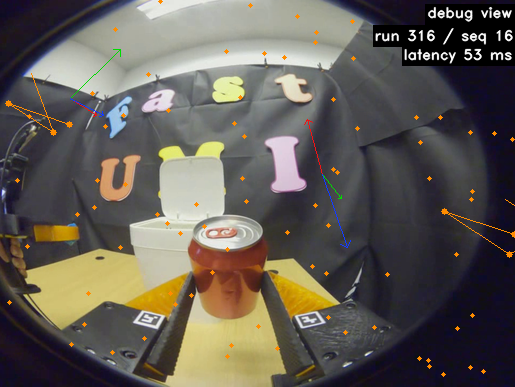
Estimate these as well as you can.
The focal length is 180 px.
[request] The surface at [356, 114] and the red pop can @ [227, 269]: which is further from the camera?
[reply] the surface at [356, 114]
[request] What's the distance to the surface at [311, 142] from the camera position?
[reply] about 78.9 cm
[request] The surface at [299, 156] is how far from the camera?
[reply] about 78.5 cm
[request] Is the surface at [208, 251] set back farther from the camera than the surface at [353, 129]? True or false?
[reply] false
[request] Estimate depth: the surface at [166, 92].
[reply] about 83.9 cm
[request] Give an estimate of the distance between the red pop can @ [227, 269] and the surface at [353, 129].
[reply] about 98.6 cm
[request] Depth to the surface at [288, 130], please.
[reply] about 80.5 cm
